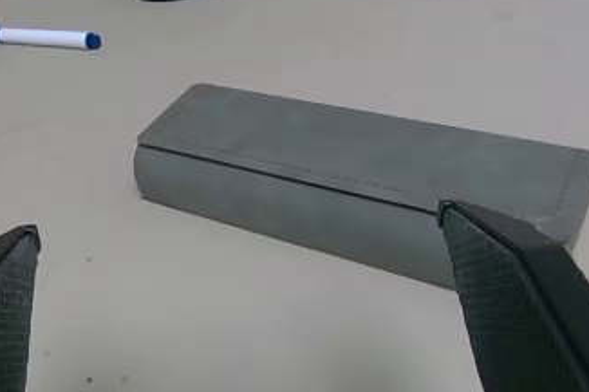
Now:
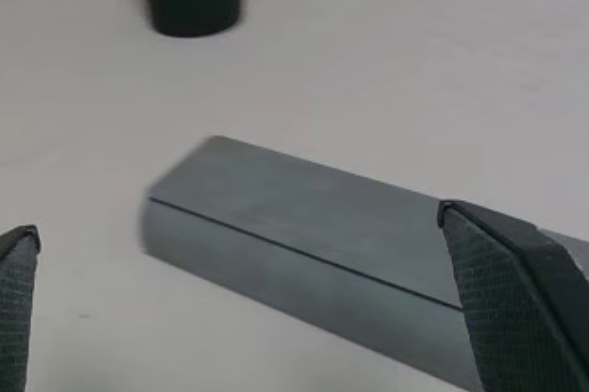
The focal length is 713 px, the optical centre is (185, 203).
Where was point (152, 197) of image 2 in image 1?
[143, 144]
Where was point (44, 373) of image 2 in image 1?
[60, 312]
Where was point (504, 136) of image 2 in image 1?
[475, 60]
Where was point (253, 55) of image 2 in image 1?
[232, 10]
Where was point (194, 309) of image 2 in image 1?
[193, 243]
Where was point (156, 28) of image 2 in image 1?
out of view
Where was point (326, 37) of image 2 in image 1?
out of view
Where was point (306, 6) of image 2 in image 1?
out of view
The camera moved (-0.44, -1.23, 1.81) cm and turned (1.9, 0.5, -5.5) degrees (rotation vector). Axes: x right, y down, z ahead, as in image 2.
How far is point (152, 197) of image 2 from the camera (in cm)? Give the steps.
In image 1: (143, 144)
Lens distortion: small
Without the rotation = (143, 144) rotated by (-1.9, -0.5, 5.5) degrees = (142, 164)
Shift in y = 164 − 197 = -33 px
Pixels from centre = 164 − 203 = -39 px
Depth = (focal length × move down − pixels from centre × move ahead) ÷ shift = (713 × (-1.23) − (-39) × 1.81) ÷ (-33) = (-876.99 − (-70.59)) ÷ (-33) = -806.4 ÷ (-33) = 24.4 cm
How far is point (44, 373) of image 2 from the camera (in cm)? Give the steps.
In image 1: (60, 312)
Lens distortion: small
Without the rotation = (60, 312) rotated by (-1.9, -0.5, 5.5) degrees = (42, 324)
Shift in y = 324 − 373 = -49 px
Pixels from centre = 324 − 203 = 121 px
Depth = (focal length × move down − pixels from centre × move ahead) ÷ shift = (713 × (-1.23) − 121 × 1.81) ÷ (-49) = (-876.99 − 219.01) ÷ (-49) = -1096 ÷ (-49) = 22.4 cm
